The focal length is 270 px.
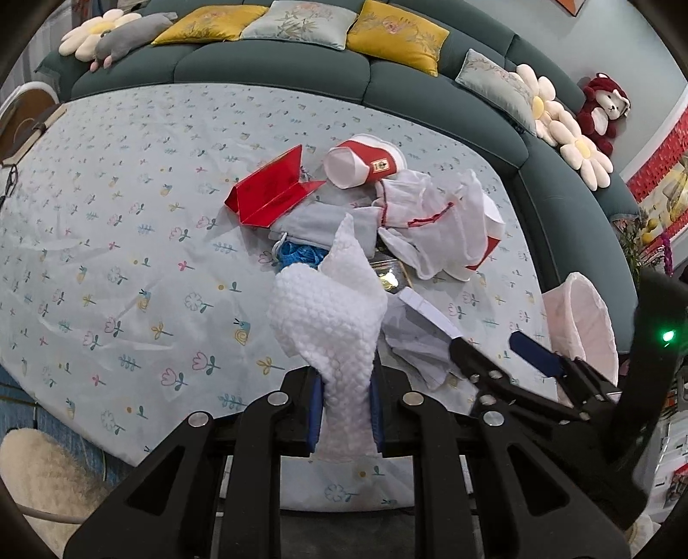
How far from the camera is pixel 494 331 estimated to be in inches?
10.38

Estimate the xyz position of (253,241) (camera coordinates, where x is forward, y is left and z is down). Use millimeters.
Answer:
(238, 87, -36)

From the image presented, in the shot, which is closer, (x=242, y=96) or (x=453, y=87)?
(x=242, y=96)

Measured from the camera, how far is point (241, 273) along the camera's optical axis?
0.220 metres

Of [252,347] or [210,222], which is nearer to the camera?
[252,347]

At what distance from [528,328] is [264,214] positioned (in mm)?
343

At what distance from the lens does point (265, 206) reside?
256 mm

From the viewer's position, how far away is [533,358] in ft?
0.548

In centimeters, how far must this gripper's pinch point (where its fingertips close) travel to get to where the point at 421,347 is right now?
9.8

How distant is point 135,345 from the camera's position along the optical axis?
164 millimetres

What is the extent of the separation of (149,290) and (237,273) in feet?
0.280

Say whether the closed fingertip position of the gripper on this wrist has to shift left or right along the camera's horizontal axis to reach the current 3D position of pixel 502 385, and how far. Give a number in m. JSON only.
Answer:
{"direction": "right", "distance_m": 0.080}

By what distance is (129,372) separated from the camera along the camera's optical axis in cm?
15.2

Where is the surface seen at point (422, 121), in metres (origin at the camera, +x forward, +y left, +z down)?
(0.756, -0.261, -0.537)

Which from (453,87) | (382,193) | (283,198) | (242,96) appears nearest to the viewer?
(283,198)

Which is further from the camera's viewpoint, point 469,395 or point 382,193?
point 382,193

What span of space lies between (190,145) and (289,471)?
38.5 cm

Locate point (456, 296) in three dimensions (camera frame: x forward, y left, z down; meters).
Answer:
(0.271, -0.121, 0.019)

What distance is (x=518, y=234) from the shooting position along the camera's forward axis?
36.7cm

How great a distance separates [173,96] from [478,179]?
1.958 ft

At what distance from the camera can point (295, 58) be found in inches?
25.07

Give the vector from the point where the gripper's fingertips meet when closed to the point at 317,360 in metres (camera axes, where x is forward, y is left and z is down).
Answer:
(-0.034, 0.010, -0.004)

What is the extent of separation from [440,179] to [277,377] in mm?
353

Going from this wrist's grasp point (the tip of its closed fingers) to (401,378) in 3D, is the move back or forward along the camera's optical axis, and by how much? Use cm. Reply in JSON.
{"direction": "back", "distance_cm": 3.8}

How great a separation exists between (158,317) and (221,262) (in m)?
0.076

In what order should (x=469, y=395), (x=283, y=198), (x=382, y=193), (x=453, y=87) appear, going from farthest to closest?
(x=453, y=87) → (x=382, y=193) → (x=283, y=198) → (x=469, y=395)

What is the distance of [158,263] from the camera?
7.93 inches
